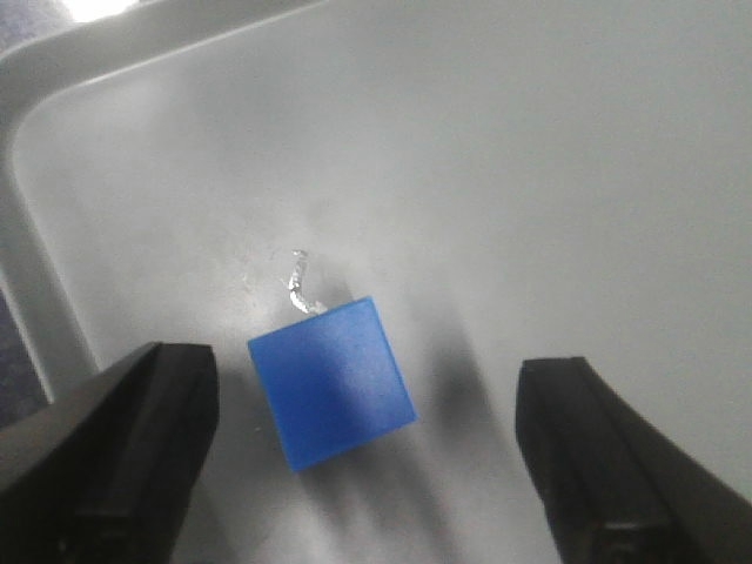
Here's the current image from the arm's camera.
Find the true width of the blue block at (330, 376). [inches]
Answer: Maybe 1.4 inches.
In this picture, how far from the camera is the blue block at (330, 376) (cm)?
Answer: About 15.2 centimetres from the camera.
